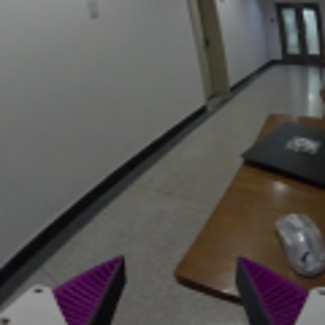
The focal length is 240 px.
depth check: the mouse at (302, 242) vs the point at (315, 34), which is farther -> point at (315, 34)
depth check: the closed dark laptop at (302, 147) vs the wooden desk at (250, 220), which is farther -> closed dark laptop
depth check: the point at (272, 15) vs the long corridor at (242, 36), which is farther -> point at (272, 15)
